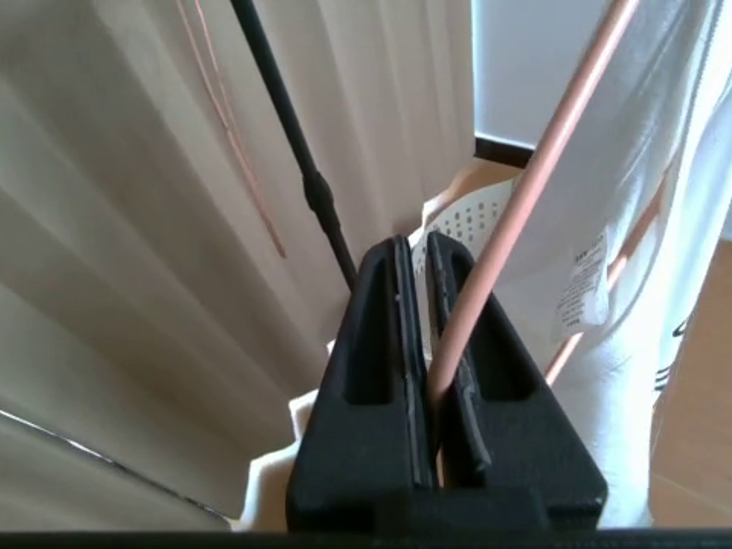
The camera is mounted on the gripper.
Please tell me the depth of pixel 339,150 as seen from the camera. Pixel 339,150 sits about 42.0 inches away.
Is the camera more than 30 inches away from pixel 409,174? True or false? True
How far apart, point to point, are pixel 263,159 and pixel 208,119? Roughly 5.3 inches in a straight line.
